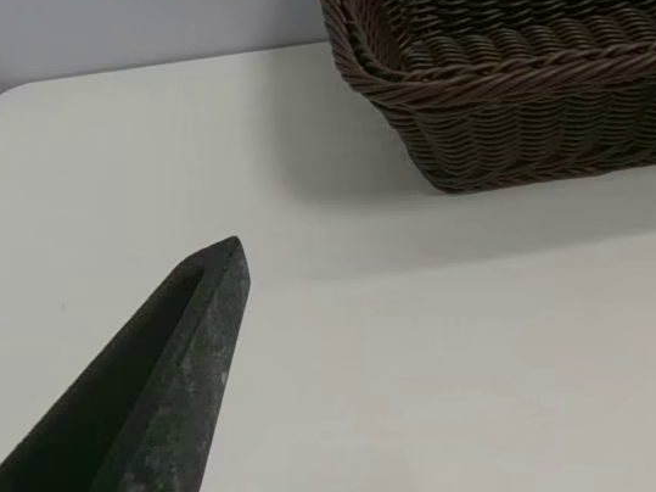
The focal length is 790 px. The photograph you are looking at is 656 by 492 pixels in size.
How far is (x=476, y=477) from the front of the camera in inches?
12.33

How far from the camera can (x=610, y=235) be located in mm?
384

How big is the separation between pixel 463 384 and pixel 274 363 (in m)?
0.089

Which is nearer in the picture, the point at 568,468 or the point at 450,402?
the point at 568,468

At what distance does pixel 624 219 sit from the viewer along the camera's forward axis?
390 millimetres

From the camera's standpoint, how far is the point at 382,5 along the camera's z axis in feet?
1.558

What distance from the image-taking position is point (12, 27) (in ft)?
1.758

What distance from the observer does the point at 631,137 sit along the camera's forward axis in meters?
0.385

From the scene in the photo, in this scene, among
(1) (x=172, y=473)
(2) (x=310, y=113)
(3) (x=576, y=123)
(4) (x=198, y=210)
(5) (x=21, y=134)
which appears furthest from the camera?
(5) (x=21, y=134)

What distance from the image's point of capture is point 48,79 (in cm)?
56.5

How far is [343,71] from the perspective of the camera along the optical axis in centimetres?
34.9

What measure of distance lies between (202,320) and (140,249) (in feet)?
1.156

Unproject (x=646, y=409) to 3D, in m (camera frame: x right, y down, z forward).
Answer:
(0.137, 0.070, 0.316)

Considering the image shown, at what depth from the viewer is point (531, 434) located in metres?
0.321

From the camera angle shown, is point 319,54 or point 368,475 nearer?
point 368,475

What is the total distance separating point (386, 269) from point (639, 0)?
0.851 feet

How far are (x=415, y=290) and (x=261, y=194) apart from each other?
0.116 m

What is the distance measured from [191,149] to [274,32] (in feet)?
0.349

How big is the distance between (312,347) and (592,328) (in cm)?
13.2

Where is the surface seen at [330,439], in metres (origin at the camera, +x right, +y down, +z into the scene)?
(0.002, 0.083, 0.341)

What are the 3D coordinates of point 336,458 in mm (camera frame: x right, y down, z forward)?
(4, 90, 334)

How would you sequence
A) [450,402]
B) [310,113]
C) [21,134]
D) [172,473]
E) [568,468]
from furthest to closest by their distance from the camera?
[21,134] → [310,113] → [450,402] → [568,468] → [172,473]
